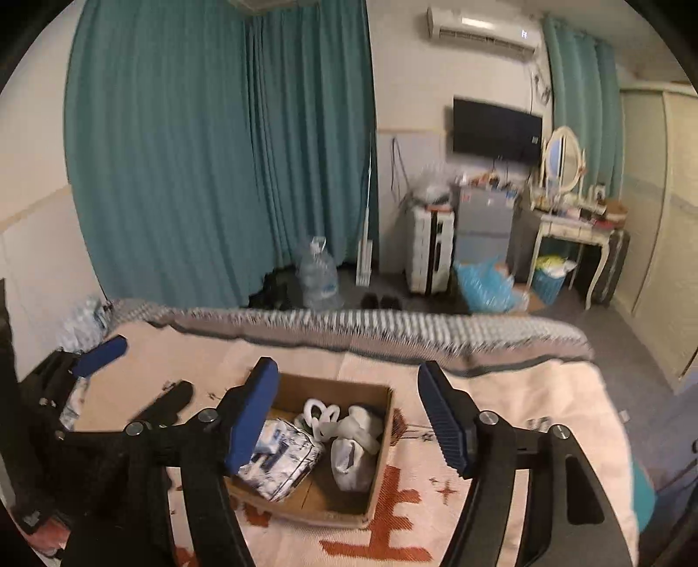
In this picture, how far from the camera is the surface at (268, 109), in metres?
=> 1.698 metres
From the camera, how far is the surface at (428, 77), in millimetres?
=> 1417 millimetres
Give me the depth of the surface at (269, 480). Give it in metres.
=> 0.279 metres
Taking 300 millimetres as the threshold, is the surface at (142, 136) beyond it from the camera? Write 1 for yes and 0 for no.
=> 1
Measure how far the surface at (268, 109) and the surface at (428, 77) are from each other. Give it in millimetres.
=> 1238 millimetres
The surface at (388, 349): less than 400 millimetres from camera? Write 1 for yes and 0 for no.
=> 0
